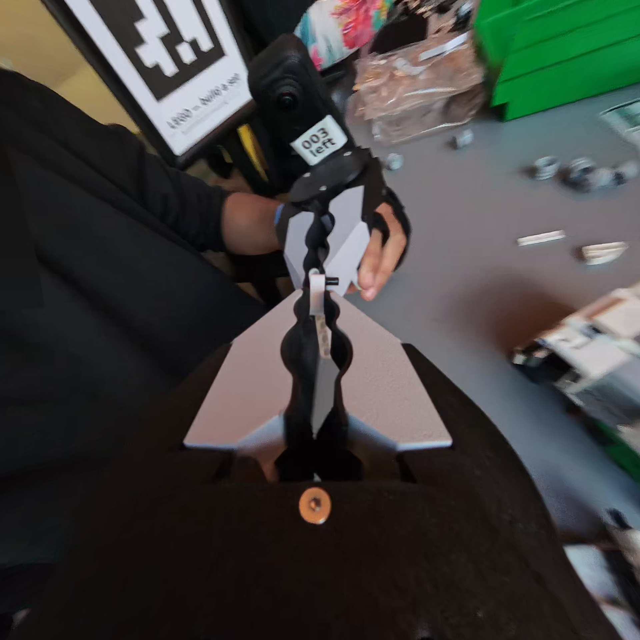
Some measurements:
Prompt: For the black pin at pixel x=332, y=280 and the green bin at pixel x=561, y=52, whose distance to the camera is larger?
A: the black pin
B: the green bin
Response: B

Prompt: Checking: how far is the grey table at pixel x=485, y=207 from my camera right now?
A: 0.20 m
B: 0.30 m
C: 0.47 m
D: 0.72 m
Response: B

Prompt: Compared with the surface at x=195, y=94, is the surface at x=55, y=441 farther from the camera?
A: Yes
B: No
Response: B

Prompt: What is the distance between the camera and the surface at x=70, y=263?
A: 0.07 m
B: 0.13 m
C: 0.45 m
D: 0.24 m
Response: D

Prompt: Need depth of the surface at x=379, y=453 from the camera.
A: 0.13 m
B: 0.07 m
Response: B

